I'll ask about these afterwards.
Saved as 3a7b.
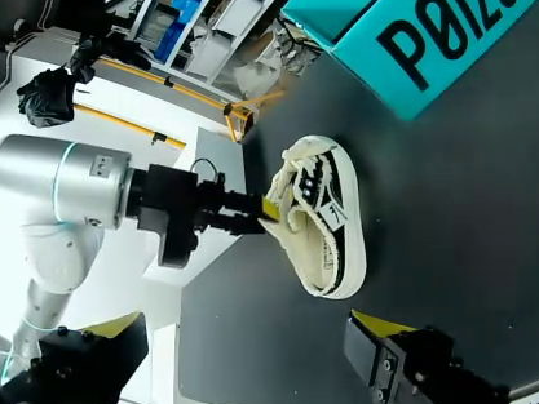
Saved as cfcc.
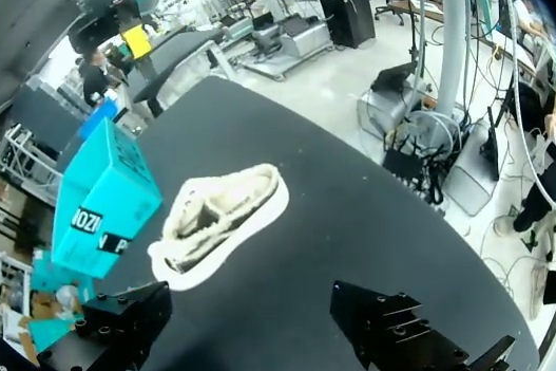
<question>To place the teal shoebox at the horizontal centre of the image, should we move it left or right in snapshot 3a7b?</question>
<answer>left</answer>
